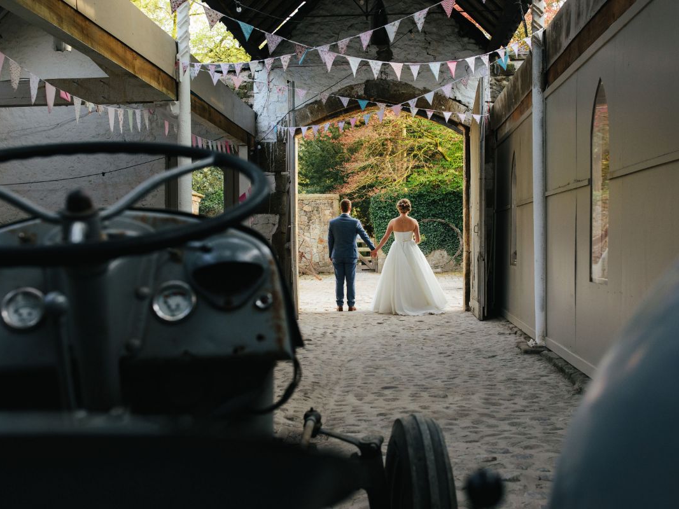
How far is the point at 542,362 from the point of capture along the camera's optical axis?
6.12m

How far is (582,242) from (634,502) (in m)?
5.20

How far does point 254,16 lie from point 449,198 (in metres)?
11.9

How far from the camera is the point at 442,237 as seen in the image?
2050cm

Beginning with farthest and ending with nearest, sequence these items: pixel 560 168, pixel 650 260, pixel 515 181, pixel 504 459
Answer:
pixel 515 181, pixel 560 168, pixel 650 260, pixel 504 459

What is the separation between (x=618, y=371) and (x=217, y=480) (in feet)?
1.25

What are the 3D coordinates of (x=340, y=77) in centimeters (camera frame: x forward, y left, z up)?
(1015, -1, 255)

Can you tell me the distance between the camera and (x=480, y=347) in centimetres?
709

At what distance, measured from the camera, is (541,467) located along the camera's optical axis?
3.22 m

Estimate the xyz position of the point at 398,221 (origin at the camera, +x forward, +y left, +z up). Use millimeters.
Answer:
(10763, -903, 500)

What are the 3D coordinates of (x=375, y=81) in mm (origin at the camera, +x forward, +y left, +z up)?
(10065, -509, 2464)

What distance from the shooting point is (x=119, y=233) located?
52.0 inches

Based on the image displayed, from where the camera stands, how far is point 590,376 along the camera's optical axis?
505 cm

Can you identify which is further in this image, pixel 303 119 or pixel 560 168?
pixel 303 119

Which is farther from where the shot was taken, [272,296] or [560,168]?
[560,168]

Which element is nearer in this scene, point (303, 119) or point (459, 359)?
point (459, 359)

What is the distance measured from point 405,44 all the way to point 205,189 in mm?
20830

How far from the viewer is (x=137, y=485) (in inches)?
26.3

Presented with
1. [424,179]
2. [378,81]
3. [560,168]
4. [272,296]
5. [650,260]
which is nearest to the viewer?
[272,296]

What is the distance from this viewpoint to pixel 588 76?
206 inches

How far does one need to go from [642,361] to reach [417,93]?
387 inches

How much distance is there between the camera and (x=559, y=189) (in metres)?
6.11

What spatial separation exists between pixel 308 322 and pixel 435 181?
12313 millimetres
